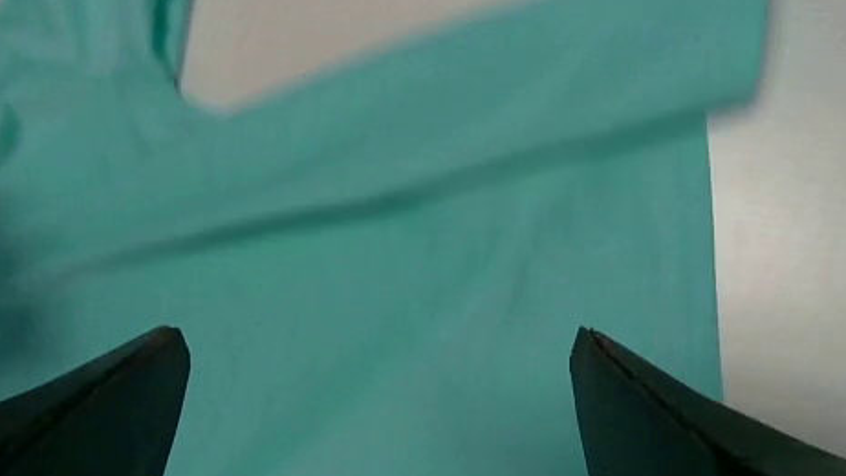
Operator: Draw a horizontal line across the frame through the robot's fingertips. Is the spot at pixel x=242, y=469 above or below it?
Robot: below
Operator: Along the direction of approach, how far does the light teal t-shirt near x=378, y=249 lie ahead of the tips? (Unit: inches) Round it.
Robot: 6 in
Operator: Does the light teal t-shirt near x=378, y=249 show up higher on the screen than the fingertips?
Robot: yes
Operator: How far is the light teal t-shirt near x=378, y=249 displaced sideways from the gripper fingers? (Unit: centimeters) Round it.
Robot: 1 cm to the left
